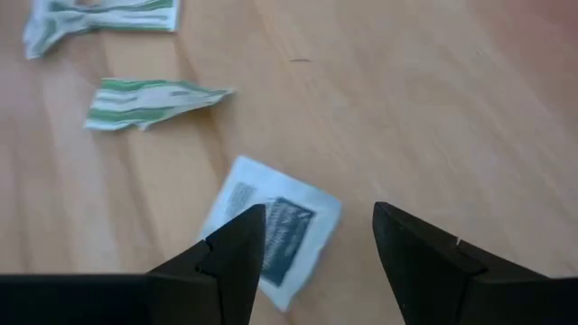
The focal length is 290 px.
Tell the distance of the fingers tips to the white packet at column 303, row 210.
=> Roughly 1.9 cm
